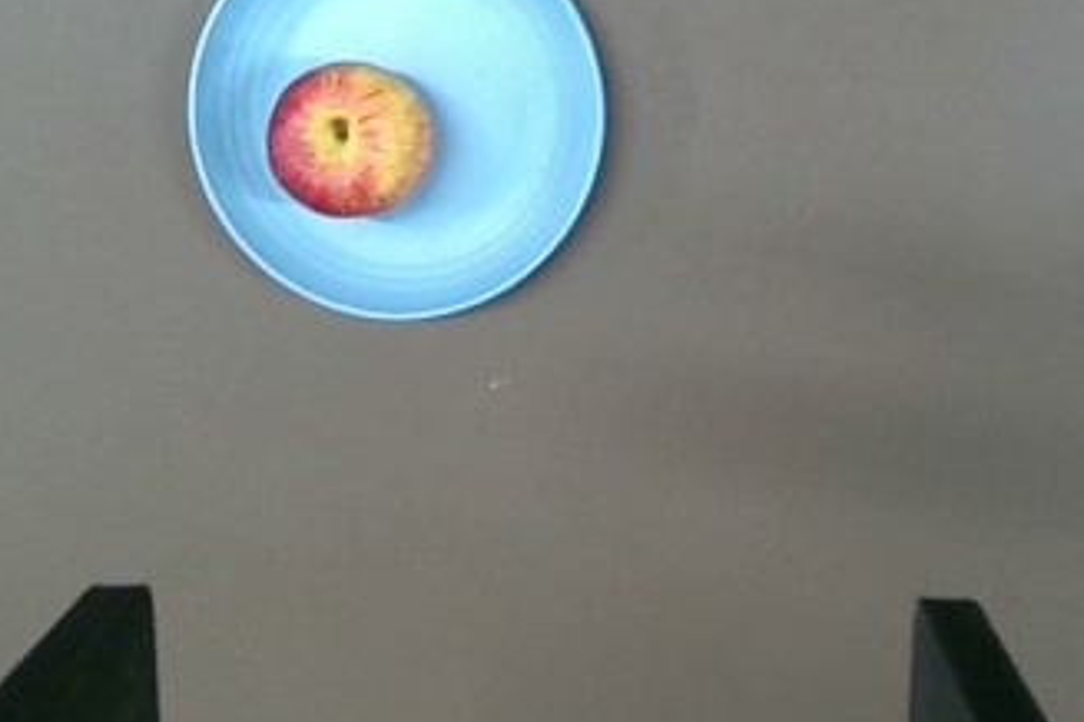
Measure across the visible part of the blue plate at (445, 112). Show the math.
Real span: about 19.9 cm
Opposite edges: (190, 112), (604, 112)
Apparent span = 604 - 190 = 414 px
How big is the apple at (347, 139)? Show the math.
Real span: about 7.2 cm
Opposite edges: (270, 139), (432, 139)
Apparent span = 432 - 270 = 162 px
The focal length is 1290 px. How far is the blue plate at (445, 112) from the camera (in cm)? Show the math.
Distance = focal length * real span / apparent span = 1290 * 19.9 / 414 = 62.0 cm
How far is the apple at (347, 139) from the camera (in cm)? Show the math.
Distance = focal length * real span / apparent span = 1290 * 7.2 / 162 = 57.3 cm
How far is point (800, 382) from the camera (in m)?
0.650
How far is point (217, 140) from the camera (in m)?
0.623
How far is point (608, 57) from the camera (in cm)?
63.3
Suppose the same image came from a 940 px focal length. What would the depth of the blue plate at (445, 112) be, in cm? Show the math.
Distance = focal length * real span / apparent span = 940 * 19.9 / 414 = 45.2 cm
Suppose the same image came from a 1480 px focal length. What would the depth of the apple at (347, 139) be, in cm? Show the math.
Distance = focal length * real span / apparent span = 1480 * 7.2 / 162 = 65.8 cm
